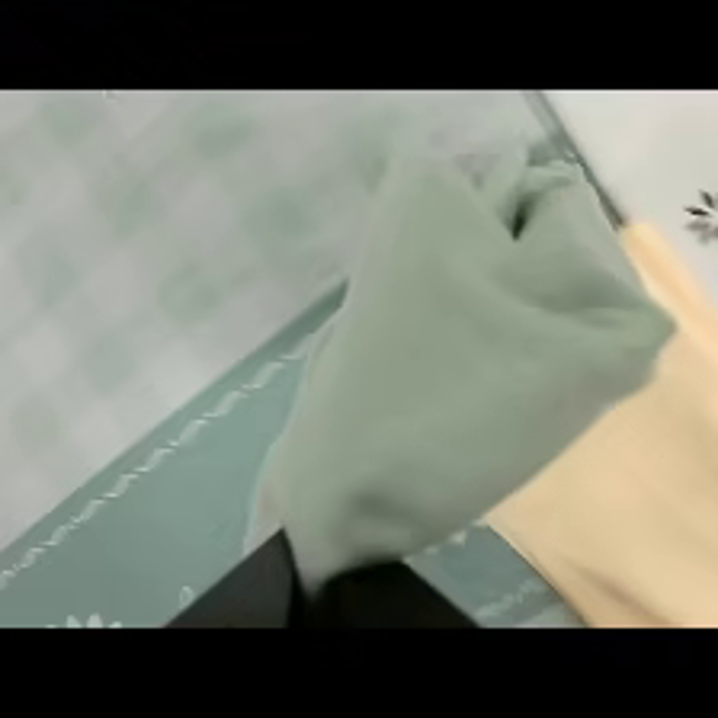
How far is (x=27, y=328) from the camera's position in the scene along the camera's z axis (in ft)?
1.874

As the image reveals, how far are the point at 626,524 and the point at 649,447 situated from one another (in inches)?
1.98

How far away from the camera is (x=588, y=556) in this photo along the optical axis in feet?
1.534

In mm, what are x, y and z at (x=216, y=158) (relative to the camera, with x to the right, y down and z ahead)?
(-67, -169, 517)

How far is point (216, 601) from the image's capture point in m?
0.142

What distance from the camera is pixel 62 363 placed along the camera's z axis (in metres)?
0.569

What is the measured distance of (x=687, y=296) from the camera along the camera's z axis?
0.444 metres

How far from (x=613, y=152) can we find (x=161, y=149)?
11.89 inches

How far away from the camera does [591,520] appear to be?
0.462 m

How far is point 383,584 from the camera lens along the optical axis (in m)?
0.152

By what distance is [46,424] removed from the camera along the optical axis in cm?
58.0

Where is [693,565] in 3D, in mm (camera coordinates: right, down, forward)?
(236, 103, 457)

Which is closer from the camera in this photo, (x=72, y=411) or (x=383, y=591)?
(x=383, y=591)

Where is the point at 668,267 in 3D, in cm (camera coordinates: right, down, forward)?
(21.5, -7.9, 44.4)

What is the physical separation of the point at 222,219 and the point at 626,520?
336mm

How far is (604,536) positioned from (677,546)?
0.142 feet

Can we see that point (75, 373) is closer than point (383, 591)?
No

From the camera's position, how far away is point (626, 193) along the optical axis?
0.448 metres

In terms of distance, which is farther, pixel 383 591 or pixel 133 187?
pixel 133 187

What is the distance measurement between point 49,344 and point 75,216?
10.0cm

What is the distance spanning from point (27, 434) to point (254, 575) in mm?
481
